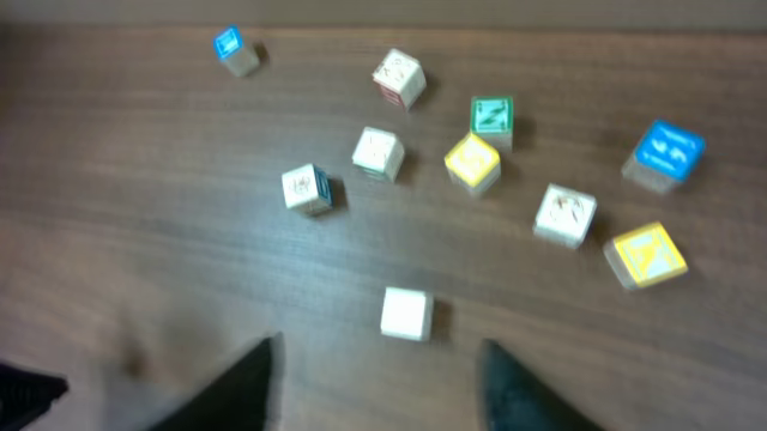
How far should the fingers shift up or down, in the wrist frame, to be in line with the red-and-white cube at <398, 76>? Approximately 4.2 cm up.
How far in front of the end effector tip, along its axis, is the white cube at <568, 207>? Approximately 16.4 cm.
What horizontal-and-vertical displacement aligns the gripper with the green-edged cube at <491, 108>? Adjust 8.3 cm right and 2.3 cm up.
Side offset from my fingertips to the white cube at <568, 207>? About 12.4 cm right, I think.
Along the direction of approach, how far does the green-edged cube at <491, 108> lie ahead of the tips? The green-edged cube at <491, 108>: 22.7 cm.
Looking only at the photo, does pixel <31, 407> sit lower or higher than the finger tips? In the photo, pixel <31, 407> appears lower than the finger tips.
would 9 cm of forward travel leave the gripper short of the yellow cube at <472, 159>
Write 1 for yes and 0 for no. 1
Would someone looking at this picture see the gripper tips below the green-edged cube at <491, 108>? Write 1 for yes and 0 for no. 1.
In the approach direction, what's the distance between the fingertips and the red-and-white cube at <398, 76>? Close to 26.9 cm.
